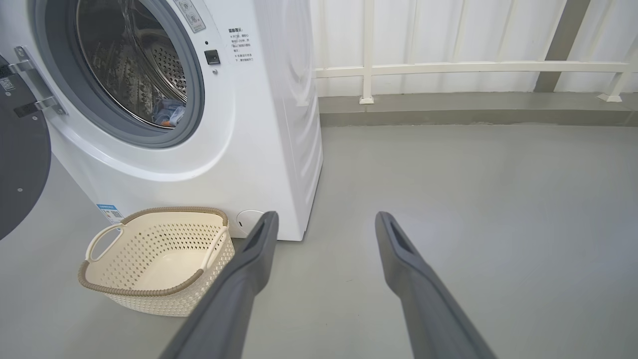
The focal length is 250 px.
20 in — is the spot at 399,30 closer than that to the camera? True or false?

false

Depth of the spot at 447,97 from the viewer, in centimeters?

about 118.1 cm

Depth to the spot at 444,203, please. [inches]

about 26.7 in

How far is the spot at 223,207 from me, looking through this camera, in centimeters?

about 56.0 cm

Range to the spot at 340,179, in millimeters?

about 823 mm

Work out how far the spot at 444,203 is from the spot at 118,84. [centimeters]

about 90.4 cm

